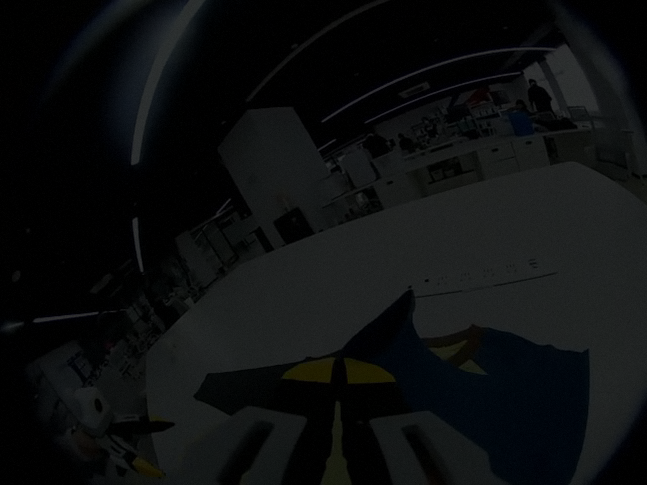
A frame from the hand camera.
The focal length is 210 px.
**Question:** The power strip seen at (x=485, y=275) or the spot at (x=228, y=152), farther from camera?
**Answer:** spot at (x=228, y=152)

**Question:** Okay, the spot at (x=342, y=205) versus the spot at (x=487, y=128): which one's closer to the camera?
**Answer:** spot at (x=342, y=205)

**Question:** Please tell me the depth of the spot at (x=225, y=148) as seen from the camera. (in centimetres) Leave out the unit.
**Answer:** 261

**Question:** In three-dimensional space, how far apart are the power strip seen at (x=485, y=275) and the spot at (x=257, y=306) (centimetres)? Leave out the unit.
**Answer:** 64

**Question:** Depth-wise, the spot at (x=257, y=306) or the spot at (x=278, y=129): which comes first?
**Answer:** spot at (x=257, y=306)

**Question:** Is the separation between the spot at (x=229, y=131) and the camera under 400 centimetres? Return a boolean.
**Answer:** True

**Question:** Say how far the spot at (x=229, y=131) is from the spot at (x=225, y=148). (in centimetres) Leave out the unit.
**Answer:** 27

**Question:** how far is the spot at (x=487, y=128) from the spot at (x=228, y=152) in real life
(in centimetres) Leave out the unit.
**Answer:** 558

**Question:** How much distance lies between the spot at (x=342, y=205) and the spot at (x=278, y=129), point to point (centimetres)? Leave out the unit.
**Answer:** 142

